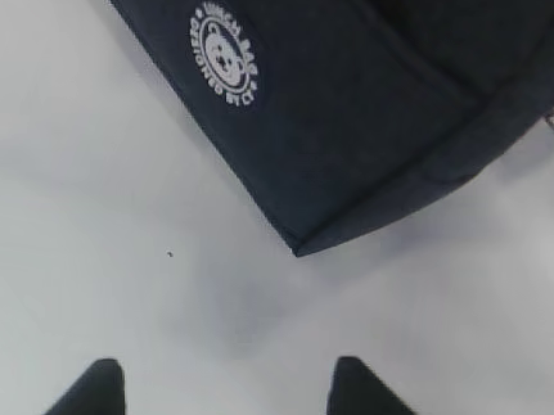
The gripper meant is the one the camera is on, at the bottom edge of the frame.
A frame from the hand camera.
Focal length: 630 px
What is the depth gap between the gripper fingertips and the round white printed emblem, along the approach direction only? Tell me briefly.
Still 0.099 m.

